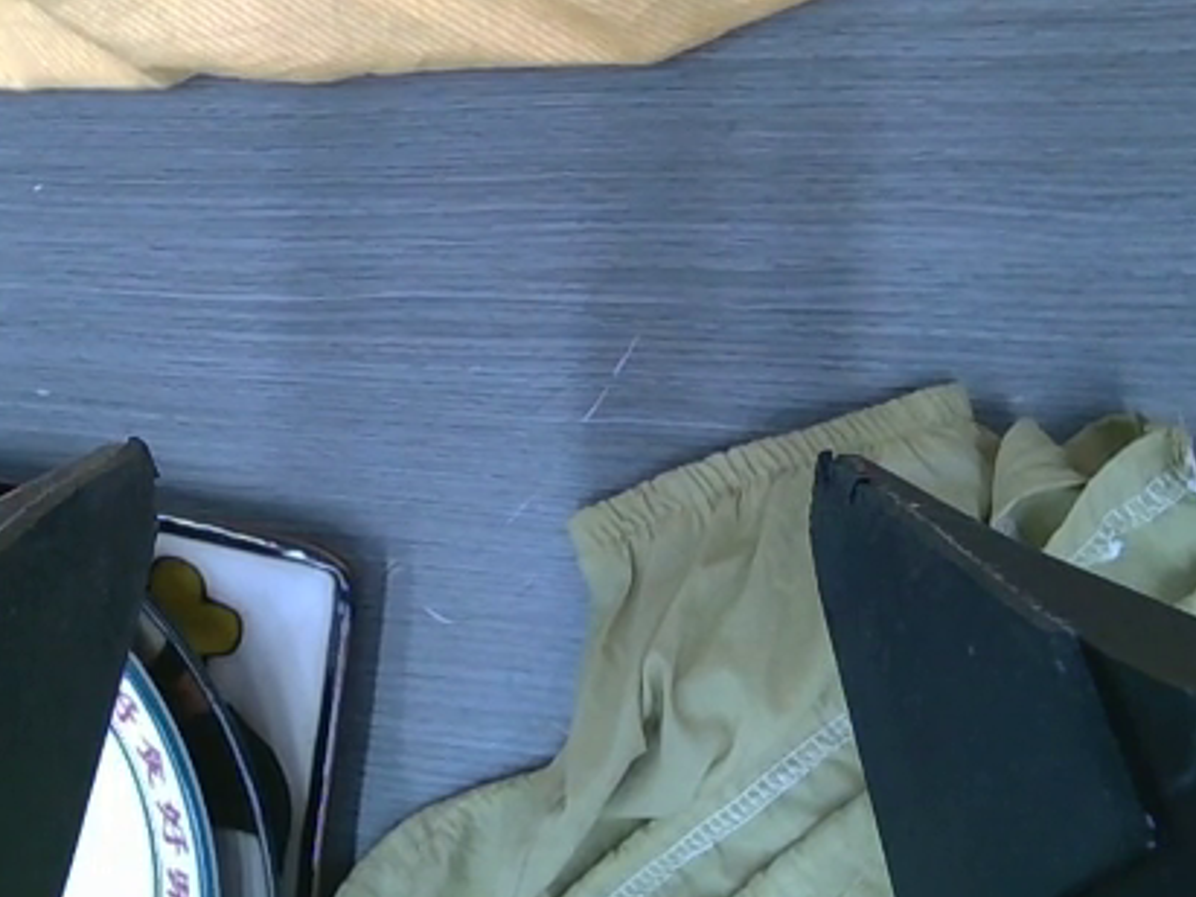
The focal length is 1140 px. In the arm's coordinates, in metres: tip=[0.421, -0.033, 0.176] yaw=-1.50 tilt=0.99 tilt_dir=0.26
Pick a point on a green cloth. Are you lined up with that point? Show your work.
Green cloth: at (676, 880)
Going straight down, the gripper lands at: (644, 461)
Gap right in the image ≈ 0.010 m
Gap up in the image ≈ -0.101 m
Image right, in the arm's axes = (cos(yaw), sin(yaw)) = (cos(-1.50), sin(-1.50)) = (0.071, -0.997)
Image up, in the arm's axes = (-sin(yaw), cos(yaw)) = (0.997, 0.071)
Move = gap right · image right + gap up · image up = 0.010 · (0.071, -0.997) + (-0.101) · (0.997, 0.071) = (-0.100, -0.017) m
New position = tip + move = (0.421, -0.033) + (-0.100, -0.017) = (0.321, -0.050) m
Length of the move = √((-0.100)² + (-0.017)²) = 0.101 m
Lined up (within 0.02 m)? 0.101 ≥ 0.02, so no
